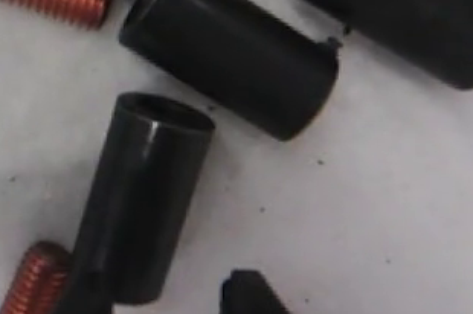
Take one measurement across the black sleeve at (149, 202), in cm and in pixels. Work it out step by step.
Physical size ≈ 1.6 cm
Edge pixels: (92, 183), (184, 214)
Size in the image = sqrt((184 - 92)^2 + (214 - 183)^2) = 97 px
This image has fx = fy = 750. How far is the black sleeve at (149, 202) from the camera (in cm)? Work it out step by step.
Depth = focal length * physical size / size in the image = 750 * 1.6 / 97 = 12.4 cm
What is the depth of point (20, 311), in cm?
13.9
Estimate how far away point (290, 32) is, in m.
0.123
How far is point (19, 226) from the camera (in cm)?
14.2
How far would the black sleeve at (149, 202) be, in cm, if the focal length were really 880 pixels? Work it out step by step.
Depth = focal length * physical size / size in the image = 880 * 1.6 / 97 = 14.5 cm
